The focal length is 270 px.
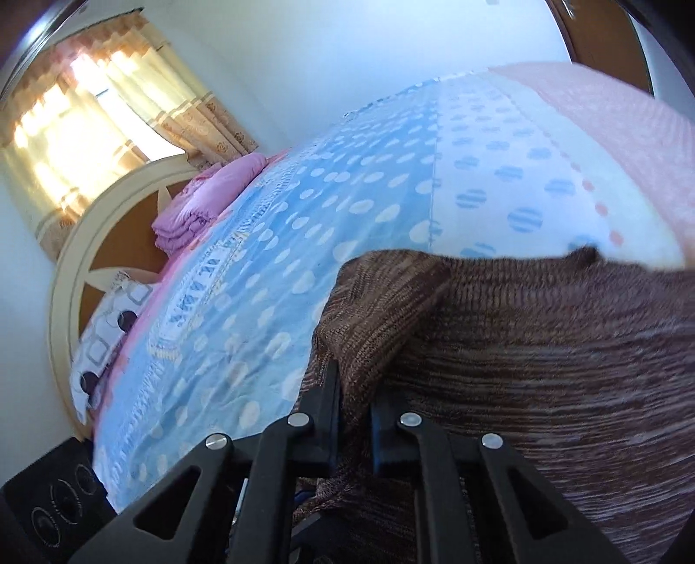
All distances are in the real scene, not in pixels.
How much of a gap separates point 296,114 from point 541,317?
2341mm

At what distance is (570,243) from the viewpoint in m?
0.136

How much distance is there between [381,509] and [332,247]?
0.255 m

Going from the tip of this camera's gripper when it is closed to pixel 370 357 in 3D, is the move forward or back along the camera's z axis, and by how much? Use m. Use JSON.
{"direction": "back", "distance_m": 0.031}

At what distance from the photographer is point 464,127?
1.071 feet

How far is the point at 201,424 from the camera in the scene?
0.229 meters

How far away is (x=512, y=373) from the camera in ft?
0.361

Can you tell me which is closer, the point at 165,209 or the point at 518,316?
the point at 518,316

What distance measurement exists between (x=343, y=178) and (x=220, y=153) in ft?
4.617

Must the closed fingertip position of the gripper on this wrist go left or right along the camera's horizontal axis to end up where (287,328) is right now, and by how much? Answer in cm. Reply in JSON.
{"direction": "left", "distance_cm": 6.1}

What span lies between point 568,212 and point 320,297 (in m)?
0.231

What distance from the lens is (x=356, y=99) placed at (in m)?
1.606

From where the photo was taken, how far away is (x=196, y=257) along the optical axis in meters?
0.668

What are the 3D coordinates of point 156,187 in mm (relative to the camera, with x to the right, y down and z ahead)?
(-1049, -601, 1065)

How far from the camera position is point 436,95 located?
0.560 meters

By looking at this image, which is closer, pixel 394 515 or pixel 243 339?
pixel 394 515

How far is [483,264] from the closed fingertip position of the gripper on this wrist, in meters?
0.111

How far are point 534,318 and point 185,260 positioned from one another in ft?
2.952

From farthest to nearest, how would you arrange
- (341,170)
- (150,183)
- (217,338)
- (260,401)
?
(150,183)
(341,170)
(217,338)
(260,401)

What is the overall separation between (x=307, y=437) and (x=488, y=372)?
9.4 cm

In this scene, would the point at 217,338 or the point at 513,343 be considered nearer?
the point at 513,343

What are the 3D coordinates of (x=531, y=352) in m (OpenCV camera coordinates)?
(0.092, 0.028, 0.111)

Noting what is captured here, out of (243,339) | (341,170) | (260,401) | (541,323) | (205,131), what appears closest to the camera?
(541,323)

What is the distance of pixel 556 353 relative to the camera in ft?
0.336

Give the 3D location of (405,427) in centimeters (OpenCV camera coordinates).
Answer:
(1.6, 3.8, 7.0)

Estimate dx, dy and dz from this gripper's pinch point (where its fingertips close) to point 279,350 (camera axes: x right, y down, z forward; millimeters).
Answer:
(-67, 12, 108)

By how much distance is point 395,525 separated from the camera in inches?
3.32
